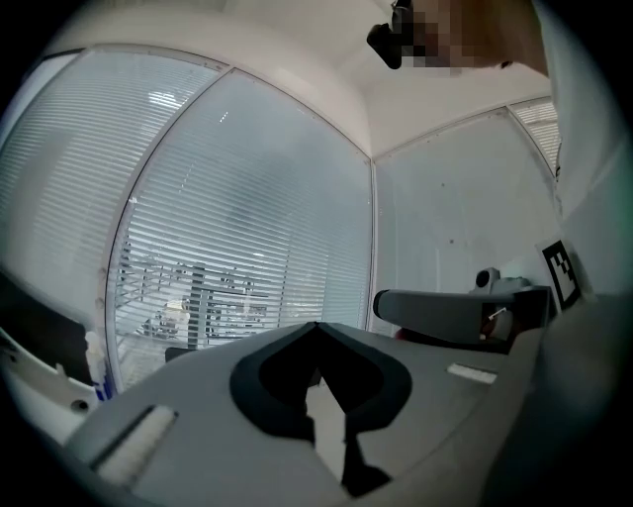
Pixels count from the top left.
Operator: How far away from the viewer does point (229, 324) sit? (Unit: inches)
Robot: about 16.8 inches
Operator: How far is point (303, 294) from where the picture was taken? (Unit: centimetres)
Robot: about 60.6 centimetres
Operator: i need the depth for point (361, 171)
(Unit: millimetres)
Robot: about 972 millimetres
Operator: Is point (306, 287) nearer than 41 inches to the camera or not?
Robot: yes
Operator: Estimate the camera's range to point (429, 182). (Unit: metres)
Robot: about 0.708 metres
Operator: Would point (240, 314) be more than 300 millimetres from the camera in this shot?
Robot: yes
